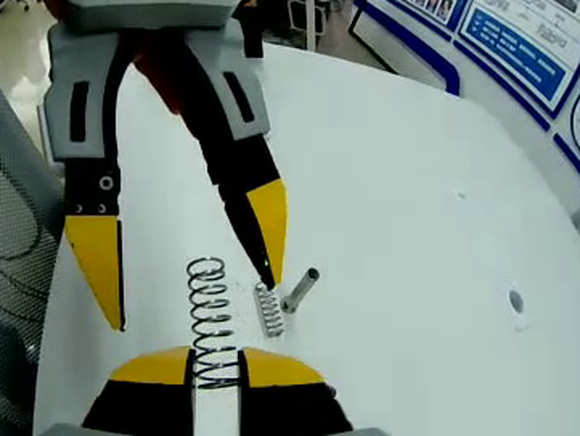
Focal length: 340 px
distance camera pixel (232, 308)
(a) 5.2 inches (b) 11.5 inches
(b) 11.5 inches
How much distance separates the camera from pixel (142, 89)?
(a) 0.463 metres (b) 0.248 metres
(a) 0.463 metres
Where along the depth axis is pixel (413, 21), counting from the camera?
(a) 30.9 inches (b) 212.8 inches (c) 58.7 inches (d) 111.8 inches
(d) 111.8 inches
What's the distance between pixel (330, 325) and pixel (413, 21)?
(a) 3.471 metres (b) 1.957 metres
(a) 3.471 metres
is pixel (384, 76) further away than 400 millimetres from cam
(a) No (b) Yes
(b) Yes
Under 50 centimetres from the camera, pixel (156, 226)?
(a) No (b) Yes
(b) Yes
